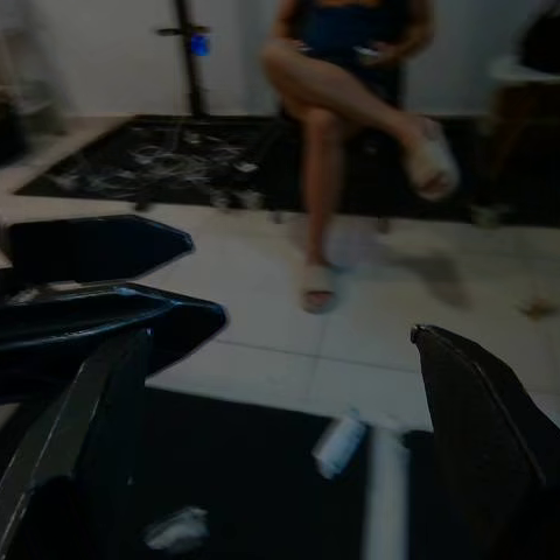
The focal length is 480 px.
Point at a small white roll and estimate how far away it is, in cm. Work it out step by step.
Position in the image: (340, 442)
Edges: (318, 472), (359, 415)
Size in the image = sqrt((359 - 318)^2 + (472 - 415)^2) = 70 px
Actual size: about 14.4 cm
Depth = focal length * actual size / size in the image = 480 * 14.4 / 70 = 98.7 cm
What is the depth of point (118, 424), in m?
0.08
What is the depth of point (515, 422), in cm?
7.3
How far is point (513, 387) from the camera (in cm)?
8.1
